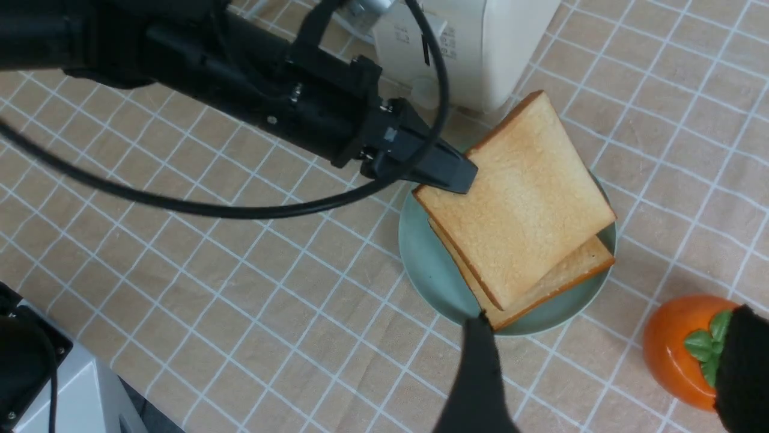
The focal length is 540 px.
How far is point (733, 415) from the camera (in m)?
0.103
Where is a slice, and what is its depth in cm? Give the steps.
Position in the image: (532, 211)
Endpoints: (458, 252), (576, 153)
Size in pixels = sqrt((576 - 458)^2 + (252 - 153)^2) = 154 px
Actual size ≈ 12.4 cm
Distance from the camera = focal length * actual size / size in pixels = 540 * 12.4 / 154 = 43.5 cm
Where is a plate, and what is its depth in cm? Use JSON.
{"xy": [428, 263], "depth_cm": 49.3}
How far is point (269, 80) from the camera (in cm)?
32.2
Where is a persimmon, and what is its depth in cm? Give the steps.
Position in the image: (679, 322)
Endpoints: (674, 395), (696, 294)
Size in pixels = sqrt((696 - 674)^2 + (395 - 294)^2) = 103 px
Actual size ≈ 7.5 cm
Distance from the camera = focal length * actual size / size in pixels = 540 * 7.5 / 103 = 39.3 cm
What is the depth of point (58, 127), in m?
0.641
